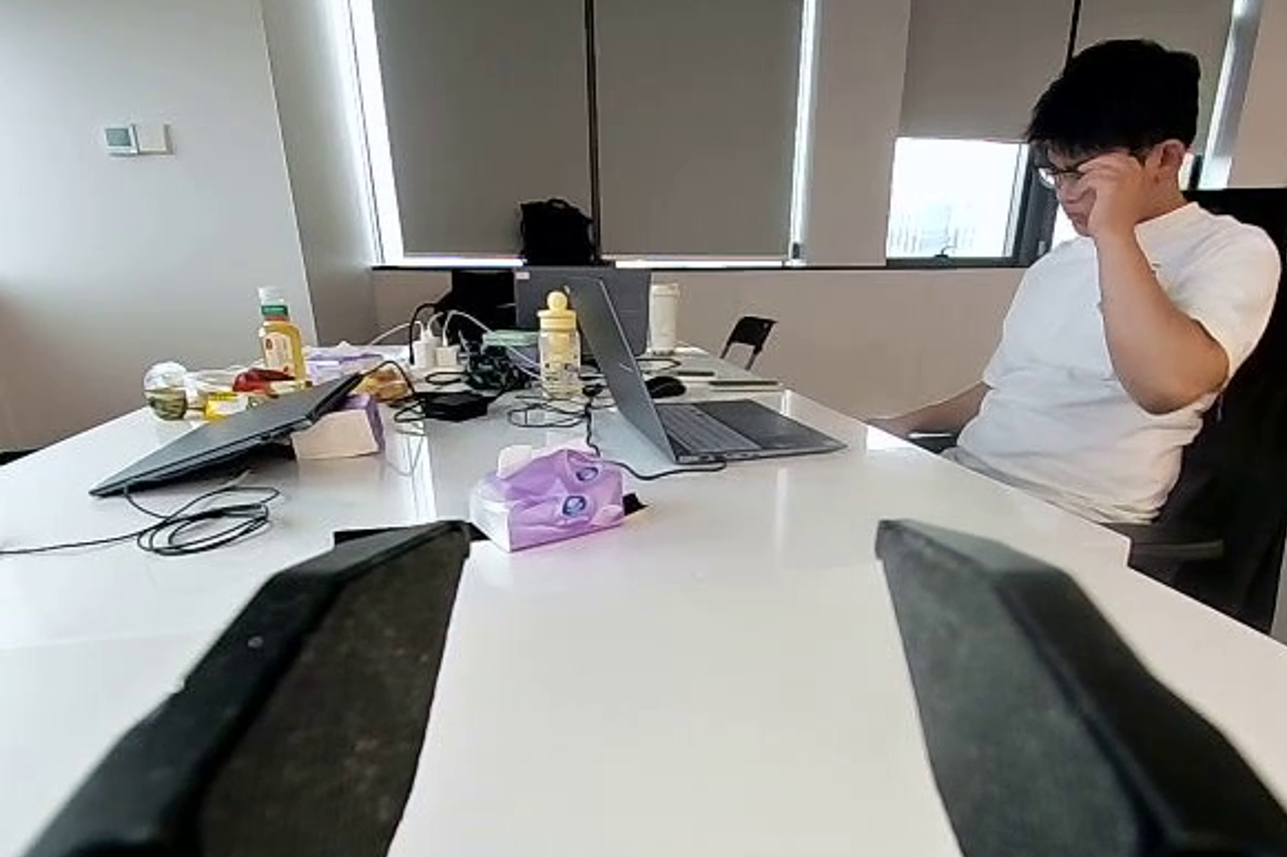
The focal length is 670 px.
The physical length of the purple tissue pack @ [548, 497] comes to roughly 0.15 m.
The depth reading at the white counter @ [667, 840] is 0.30 m.
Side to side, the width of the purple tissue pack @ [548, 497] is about 0.08 m.
